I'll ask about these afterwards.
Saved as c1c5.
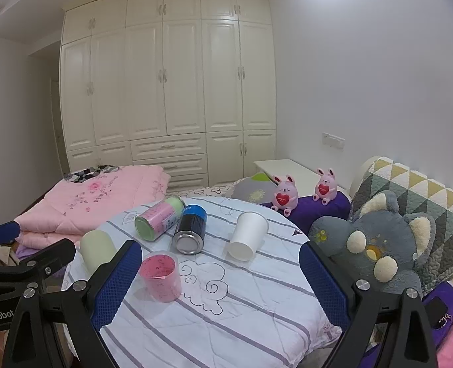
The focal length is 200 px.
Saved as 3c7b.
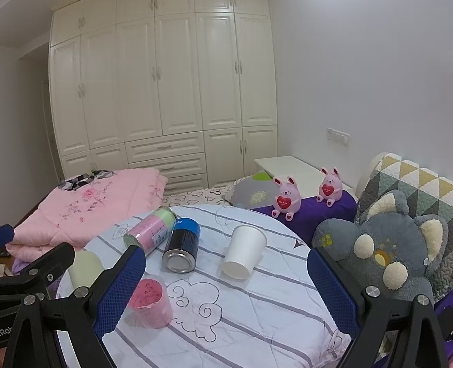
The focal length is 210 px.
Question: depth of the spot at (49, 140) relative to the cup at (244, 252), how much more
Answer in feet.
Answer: Approximately 7.6 ft

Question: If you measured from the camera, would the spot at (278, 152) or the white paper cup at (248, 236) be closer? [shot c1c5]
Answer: The white paper cup at (248, 236)

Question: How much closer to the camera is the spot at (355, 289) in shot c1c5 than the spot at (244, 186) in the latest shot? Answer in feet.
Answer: 4.5 ft

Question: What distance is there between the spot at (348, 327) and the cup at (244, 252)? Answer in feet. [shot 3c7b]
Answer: Approximately 1.0 ft

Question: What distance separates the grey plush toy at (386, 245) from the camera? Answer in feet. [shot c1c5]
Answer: Approximately 1.8 ft

